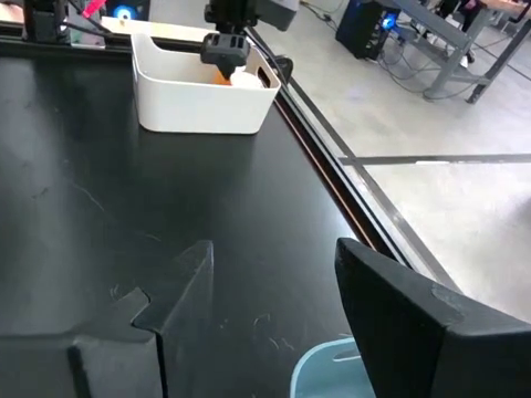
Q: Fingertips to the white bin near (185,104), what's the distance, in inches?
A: 15.4
